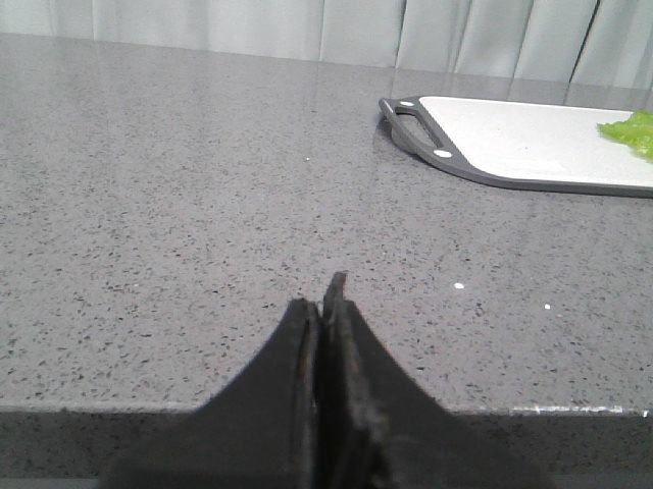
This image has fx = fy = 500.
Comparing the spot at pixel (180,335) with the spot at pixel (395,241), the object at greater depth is the spot at pixel (395,241).
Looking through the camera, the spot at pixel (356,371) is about 0.086 meters away.
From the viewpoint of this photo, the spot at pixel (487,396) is 0.198 meters away.
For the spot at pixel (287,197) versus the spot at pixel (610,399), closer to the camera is the spot at pixel (610,399).
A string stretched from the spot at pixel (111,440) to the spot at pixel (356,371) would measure 0.135 meters.
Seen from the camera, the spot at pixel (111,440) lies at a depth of 0.180 meters.
